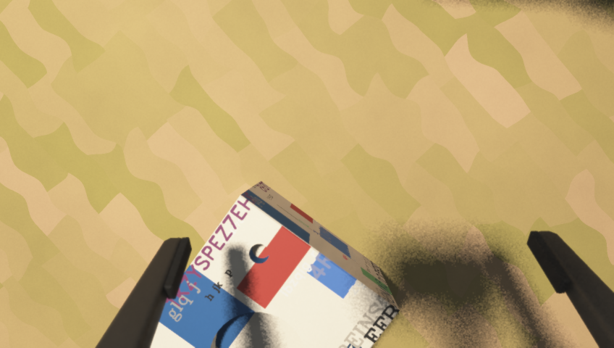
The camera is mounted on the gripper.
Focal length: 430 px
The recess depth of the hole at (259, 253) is 0.7 centimeters.
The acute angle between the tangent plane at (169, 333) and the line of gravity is 90°.
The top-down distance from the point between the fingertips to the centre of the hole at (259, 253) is 3.3 centimeters.
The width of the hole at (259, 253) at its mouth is 0.7 centimeters.
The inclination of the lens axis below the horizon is 86°.
